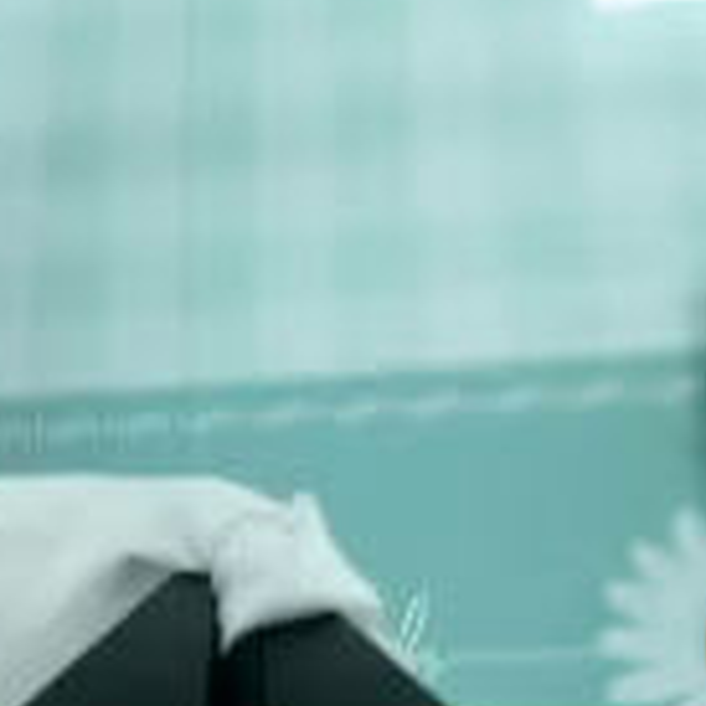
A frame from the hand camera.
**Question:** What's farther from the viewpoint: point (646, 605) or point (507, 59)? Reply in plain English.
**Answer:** Looks like point (507, 59).

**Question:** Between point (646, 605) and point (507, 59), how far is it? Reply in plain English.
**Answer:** Approximately 11.0 inches.

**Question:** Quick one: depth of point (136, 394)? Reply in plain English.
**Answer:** Estimated at 22.7 inches.

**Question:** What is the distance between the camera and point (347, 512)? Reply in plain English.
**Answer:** Roughly 21.1 inches from the viewpoint.

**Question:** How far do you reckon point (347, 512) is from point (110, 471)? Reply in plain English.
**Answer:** About 4.6 inches apart.

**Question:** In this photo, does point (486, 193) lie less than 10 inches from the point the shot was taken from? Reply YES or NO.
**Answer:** NO.

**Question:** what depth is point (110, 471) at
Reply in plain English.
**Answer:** Close to 22.1 inches.

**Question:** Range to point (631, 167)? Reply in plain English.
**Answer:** Roughly 23.0 inches.

